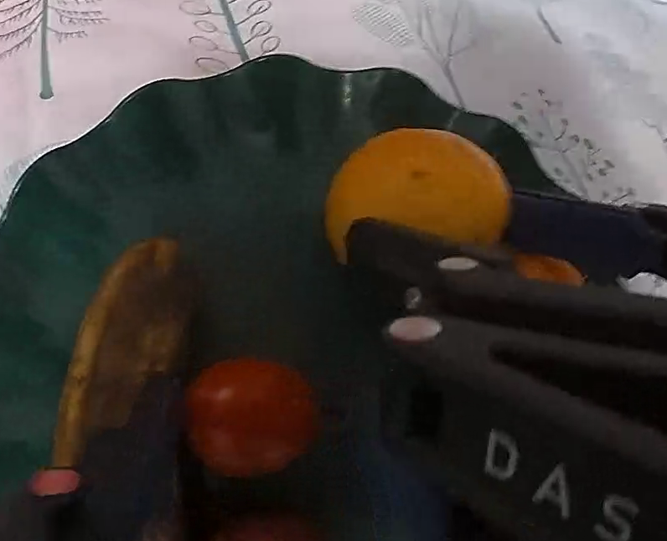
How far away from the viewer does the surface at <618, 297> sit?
0.069m
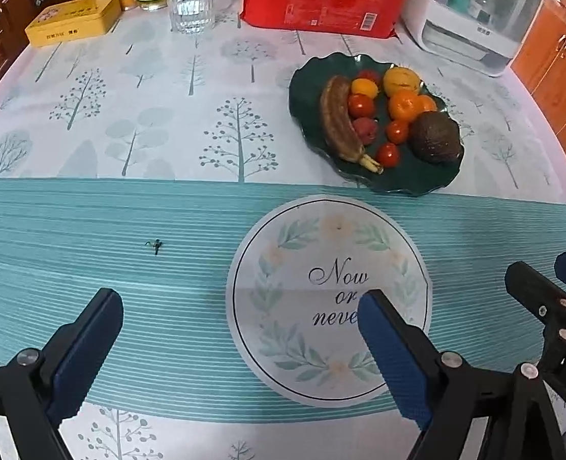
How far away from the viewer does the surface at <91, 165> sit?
0.294m
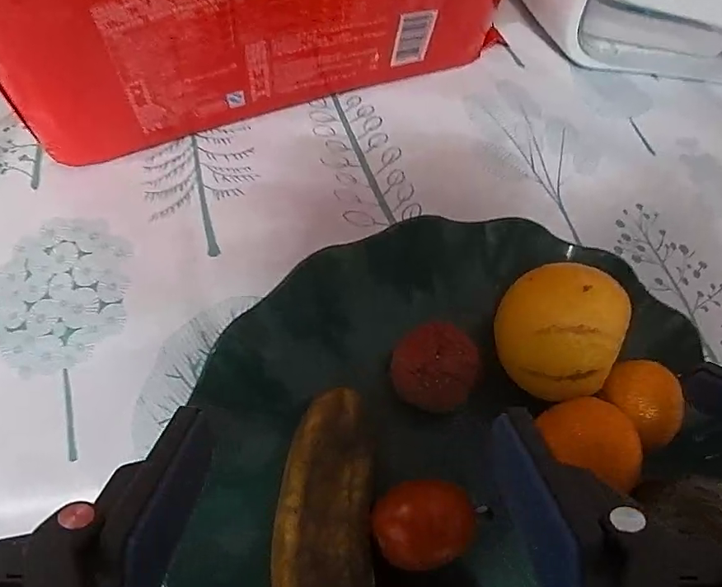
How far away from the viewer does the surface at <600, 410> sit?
0.159m
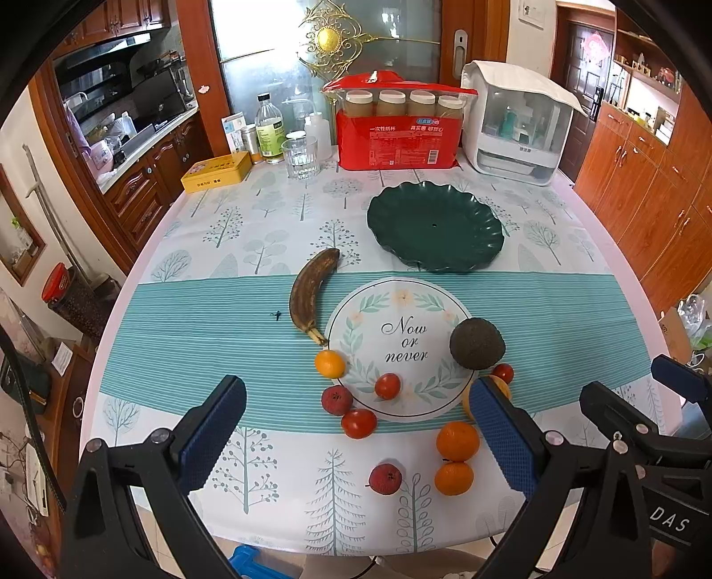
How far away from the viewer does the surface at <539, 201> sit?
0.517m
